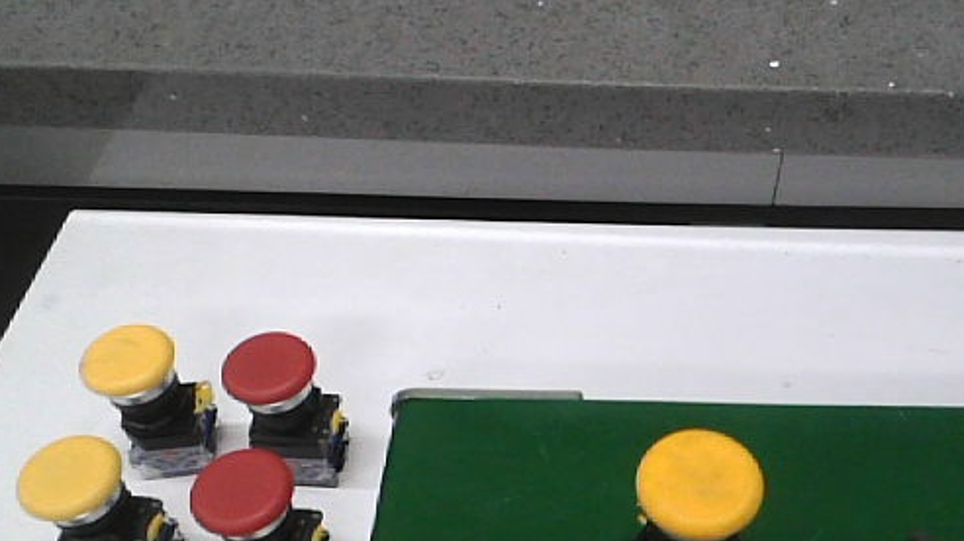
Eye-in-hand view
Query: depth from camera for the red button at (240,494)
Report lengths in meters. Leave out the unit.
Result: 0.359
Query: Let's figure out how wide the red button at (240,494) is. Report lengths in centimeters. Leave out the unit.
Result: 3.6
